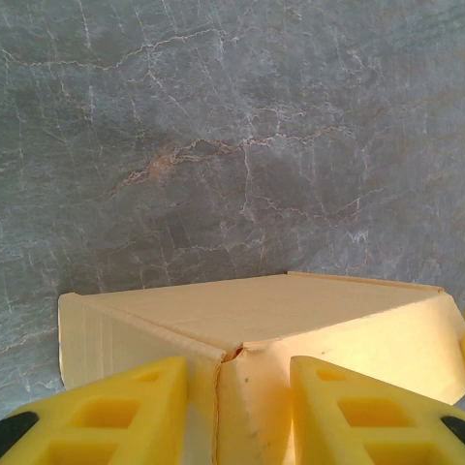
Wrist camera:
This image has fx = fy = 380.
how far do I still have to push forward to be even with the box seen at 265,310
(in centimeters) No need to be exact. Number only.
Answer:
4
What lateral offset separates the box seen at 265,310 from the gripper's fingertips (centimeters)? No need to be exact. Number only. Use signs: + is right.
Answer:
+1
